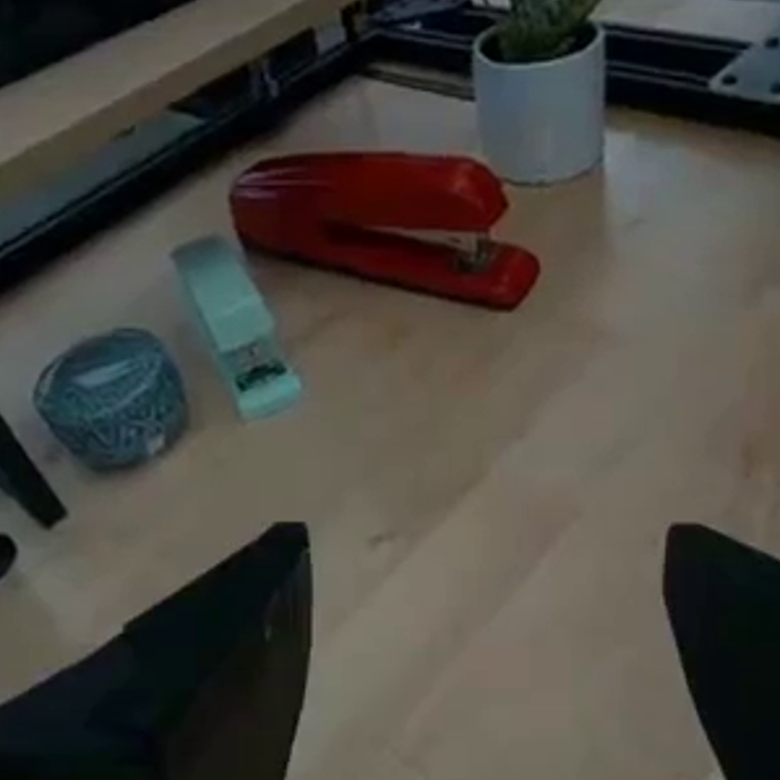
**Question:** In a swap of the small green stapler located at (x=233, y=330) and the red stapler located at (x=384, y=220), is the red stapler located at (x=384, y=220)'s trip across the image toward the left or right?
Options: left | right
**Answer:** left

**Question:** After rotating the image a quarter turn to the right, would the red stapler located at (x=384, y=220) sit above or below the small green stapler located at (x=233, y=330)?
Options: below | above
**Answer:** below

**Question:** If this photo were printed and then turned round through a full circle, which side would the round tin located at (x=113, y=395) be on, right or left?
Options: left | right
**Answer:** left

